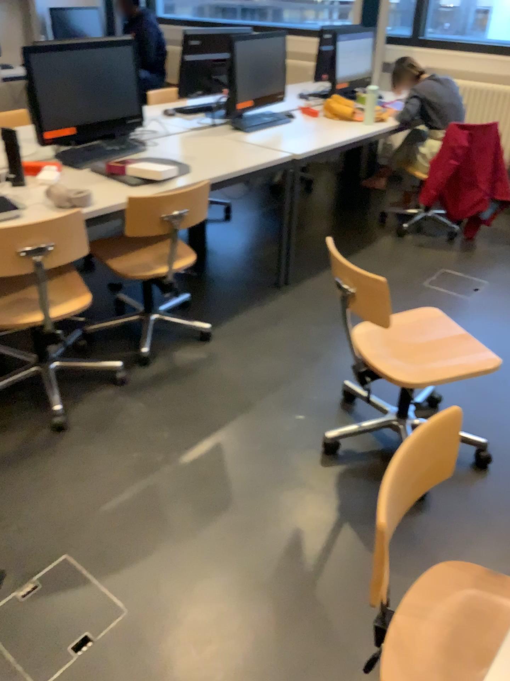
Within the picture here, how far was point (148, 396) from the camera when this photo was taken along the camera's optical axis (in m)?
2.33

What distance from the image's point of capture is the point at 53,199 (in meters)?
2.10

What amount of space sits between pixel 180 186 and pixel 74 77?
0.75m

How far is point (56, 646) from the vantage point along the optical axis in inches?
56.5

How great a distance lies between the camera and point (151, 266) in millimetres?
2506

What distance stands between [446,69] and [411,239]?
1.60m

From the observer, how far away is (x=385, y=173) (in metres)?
4.35

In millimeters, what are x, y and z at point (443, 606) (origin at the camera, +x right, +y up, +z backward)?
(369, -531, -1112)

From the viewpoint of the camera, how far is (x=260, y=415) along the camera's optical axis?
2246 mm

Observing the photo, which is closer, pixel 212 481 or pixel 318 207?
pixel 212 481

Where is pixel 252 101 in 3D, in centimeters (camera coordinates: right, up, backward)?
(-1, 140, -346)

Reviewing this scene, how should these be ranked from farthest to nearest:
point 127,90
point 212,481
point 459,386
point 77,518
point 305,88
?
point 305,88 → point 127,90 → point 459,386 → point 212,481 → point 77,518

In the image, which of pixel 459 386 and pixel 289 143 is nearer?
pixel 459 386

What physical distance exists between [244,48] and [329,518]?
265 centimetres

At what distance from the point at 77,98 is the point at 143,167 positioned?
420mm

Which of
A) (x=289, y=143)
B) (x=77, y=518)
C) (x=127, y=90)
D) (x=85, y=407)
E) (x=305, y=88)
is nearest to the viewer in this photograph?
(x=77, y=518)

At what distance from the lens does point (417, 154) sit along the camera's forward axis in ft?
12.4

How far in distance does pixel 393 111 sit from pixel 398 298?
1.26 metres

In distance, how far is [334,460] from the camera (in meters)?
2.02

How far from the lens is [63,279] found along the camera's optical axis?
2232 mm

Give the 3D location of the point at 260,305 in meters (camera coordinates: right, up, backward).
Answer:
(0.03, 0.14, -3.03)

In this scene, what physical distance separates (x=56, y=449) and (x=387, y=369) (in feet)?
3.91

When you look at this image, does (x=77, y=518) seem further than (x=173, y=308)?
No
